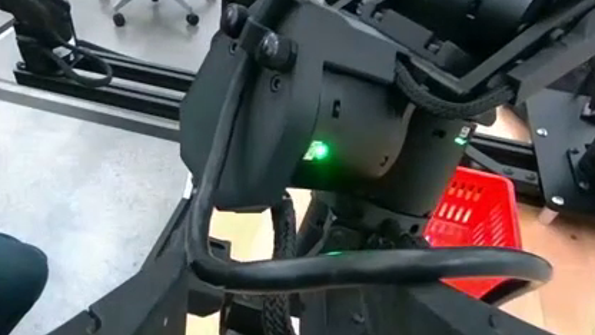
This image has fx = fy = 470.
Need depth of pixel [80, 27] from the camera. Use meters. Tell me briefly. 2.36 metres.
Need depth of pixel [65, 80] from the camera. Use meters. Tell me briefly. 0.51 metres.
Need depth of pixel [338, 90] from the camera. Use meters. Tell me briefly. 0.14 metres.
Need depth of pixel [82, 10] from the camera. Use meters. Tell me briefly. 2.50 metres.
Need depth of pixel [158, 70] from the camera. Use meters. Tell me briefly. 0.54 metres.
Need depth of pixel [13, 171] from the camera. Use meters. Tell me briefly. 1.56 metres.
I need the actual distance from pixel [82, 10] to pixel [16, 214], not the on-screen one. Use meters. Tell me briefly. About 1.52 metres, straight-line.
